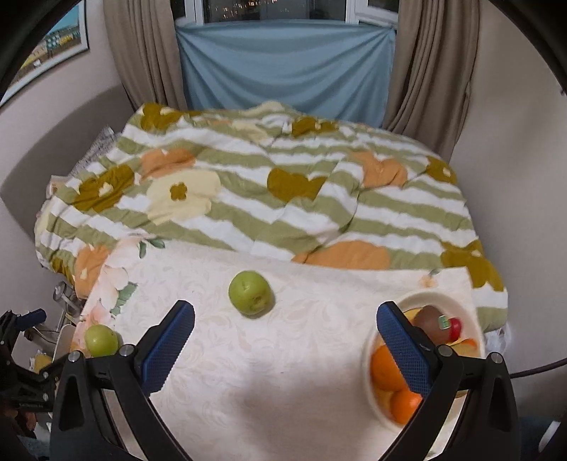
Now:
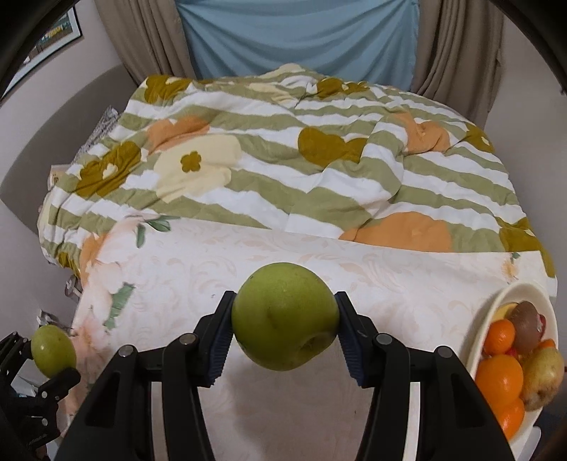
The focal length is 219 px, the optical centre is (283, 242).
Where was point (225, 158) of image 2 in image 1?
[207, 191]
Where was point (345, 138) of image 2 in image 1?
[309, 176]
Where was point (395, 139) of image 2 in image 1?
[351, 178]
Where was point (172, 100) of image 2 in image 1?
[165, 130]
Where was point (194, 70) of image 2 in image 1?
[185, 98]
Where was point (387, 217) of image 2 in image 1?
[334, 244]
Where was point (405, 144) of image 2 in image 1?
[361, 181]
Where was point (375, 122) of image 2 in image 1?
[337, 161]
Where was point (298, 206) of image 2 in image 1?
[262, 234]
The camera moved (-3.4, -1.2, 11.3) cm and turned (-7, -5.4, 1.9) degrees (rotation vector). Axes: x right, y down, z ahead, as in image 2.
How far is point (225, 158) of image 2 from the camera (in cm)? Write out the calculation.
Match in image 1: (207, 191)
Lens distortion: too large to triangulate
Depth ~ 53.9 cm
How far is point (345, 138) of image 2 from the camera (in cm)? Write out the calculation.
Match in image 1: (309, 176)
Lens distortion: too large to triangulate
Depth ~ 55.8 cm
